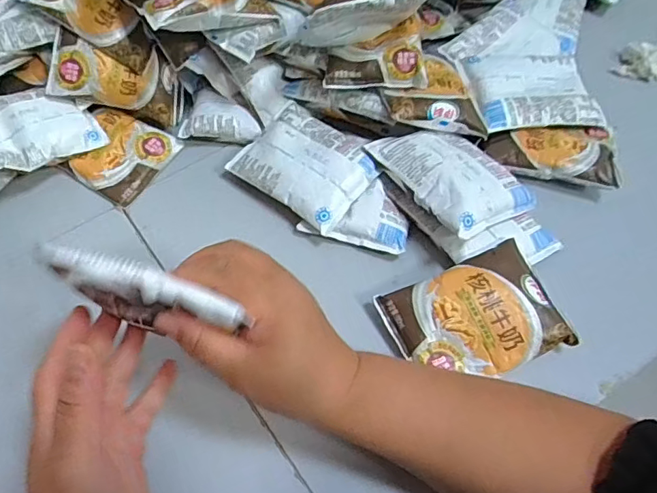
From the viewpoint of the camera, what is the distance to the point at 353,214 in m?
0.466

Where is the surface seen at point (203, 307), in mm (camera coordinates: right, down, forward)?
(-70, 34, 274)

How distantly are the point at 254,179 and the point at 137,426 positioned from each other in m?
0.257

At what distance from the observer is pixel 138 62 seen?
499 mm

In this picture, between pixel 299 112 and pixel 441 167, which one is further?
pixel 299 112

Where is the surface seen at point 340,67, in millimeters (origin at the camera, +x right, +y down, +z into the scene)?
(9, -170, 503)

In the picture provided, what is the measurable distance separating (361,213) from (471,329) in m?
0.139

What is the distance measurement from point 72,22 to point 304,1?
0.225 metres

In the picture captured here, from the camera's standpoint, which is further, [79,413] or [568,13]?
[568,13]

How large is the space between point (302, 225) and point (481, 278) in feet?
0.527

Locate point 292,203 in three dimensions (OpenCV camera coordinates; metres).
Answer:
(-0.034, -0.039, 0.467)

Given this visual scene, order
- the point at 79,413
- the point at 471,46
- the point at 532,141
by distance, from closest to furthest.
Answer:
1. the point at 79,413
2. the point at 532,141
3. the point at 471,46

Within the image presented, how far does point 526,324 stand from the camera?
1.325 feet

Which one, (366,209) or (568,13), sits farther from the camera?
(568,13)

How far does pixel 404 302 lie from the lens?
1.361ft

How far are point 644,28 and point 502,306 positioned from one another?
0.437m

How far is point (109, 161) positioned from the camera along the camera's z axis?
19.64 inches

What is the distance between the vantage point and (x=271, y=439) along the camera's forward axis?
0.367 meters

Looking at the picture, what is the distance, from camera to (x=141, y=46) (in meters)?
0.502

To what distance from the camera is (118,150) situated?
504 mm

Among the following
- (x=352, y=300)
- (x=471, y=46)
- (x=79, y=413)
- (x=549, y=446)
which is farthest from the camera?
(x=471, y=46)

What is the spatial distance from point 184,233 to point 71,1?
0.805ft

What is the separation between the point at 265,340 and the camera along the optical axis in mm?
284
